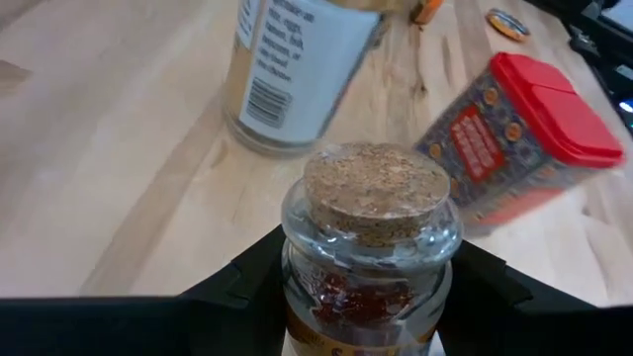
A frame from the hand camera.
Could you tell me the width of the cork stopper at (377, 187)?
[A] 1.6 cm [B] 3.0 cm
B
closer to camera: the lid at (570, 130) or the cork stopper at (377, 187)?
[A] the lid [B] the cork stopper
B
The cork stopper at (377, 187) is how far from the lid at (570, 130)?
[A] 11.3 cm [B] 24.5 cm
A
